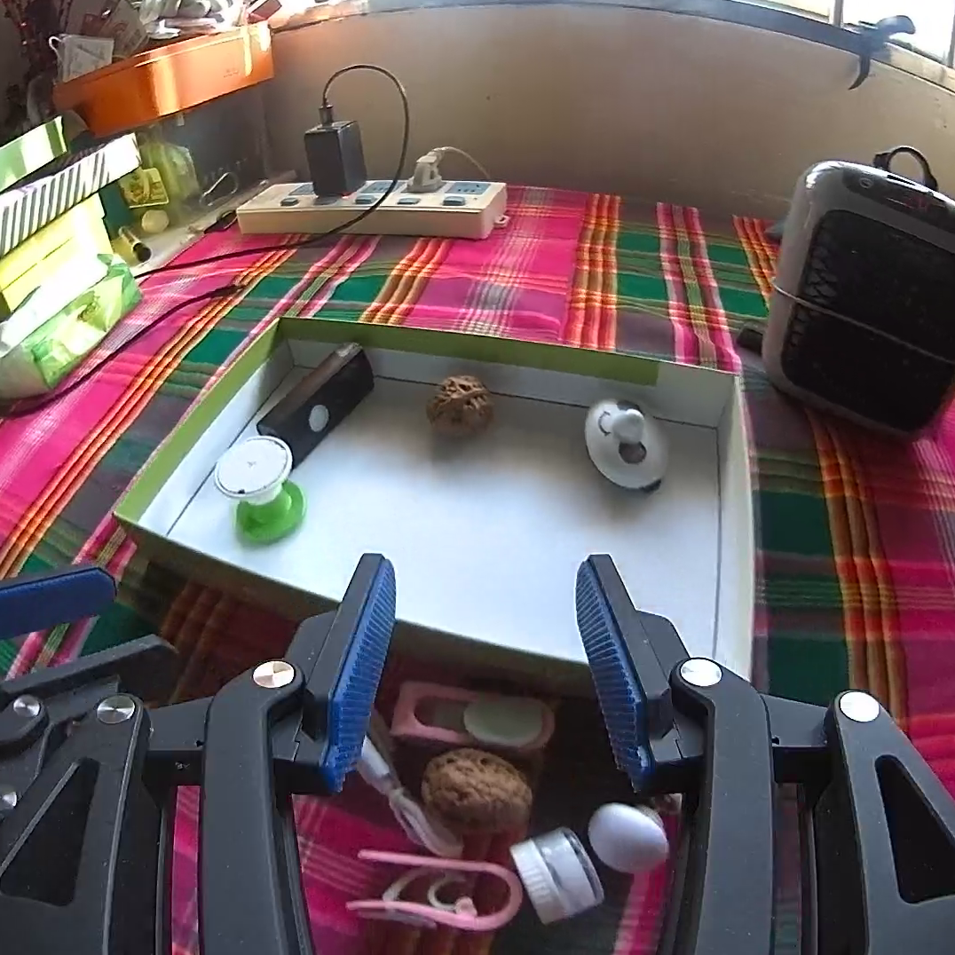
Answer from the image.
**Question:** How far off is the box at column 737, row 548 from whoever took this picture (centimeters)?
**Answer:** From the viewpoint of this photo, the box at column 737, row 548 is 17.8 cm away.

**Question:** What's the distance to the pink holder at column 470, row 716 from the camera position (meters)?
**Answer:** The camera is separated from the pink holder at column 470, row 716 by 0.143 m.

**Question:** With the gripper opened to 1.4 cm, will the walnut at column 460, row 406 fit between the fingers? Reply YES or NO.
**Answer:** NO

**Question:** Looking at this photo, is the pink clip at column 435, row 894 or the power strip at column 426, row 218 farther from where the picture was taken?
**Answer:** Looking at the pink clip at column 435, row 894 and the power strip at column 426, row 218, the one further back is the power strip.

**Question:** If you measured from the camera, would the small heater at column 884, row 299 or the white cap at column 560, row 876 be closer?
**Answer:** Of the small heater at column 884, row 299 and the white cap at column 560, row 876, the lower depth value goes to the white cap.

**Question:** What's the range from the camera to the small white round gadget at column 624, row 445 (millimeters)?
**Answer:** The small white round gadget at column 624, row 445 sits 219 mm from the camera.

